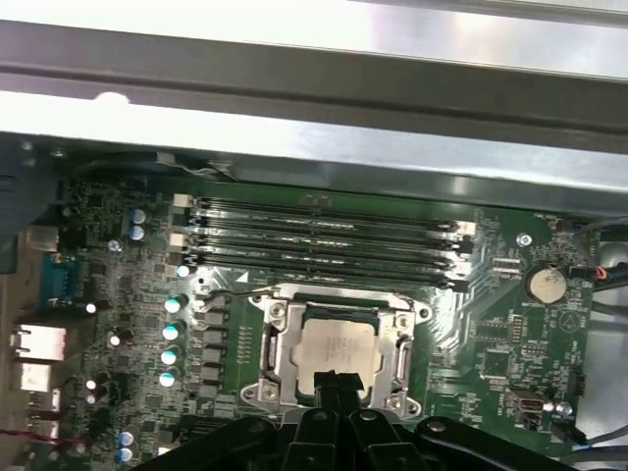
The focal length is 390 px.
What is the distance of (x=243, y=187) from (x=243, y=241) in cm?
3.0

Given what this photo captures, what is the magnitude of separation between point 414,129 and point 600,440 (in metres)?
0.23

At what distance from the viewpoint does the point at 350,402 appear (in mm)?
130

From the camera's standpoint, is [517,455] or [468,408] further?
[468,408]

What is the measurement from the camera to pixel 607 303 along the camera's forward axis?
0.24 meters

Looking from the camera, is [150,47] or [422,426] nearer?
[150,47]

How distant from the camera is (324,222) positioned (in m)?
0.22

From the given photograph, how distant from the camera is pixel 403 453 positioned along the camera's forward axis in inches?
3.70

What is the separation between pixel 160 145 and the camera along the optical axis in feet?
0.23

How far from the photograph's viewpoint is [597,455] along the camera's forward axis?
0.20m

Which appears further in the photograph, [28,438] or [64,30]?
[28,438]

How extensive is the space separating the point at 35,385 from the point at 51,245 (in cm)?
7.1

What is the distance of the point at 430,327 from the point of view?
0.22 meters

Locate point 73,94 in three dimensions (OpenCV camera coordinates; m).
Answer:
(-0.042, -0.026, 0.068)

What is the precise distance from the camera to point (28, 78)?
67 mm

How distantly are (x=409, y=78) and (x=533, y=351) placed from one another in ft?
0.70

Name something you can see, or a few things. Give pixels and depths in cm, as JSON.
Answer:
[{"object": "motherboard", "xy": [491, 343], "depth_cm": 22.3}]

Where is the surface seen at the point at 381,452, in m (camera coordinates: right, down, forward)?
(0.017, 0.053, 0.095)
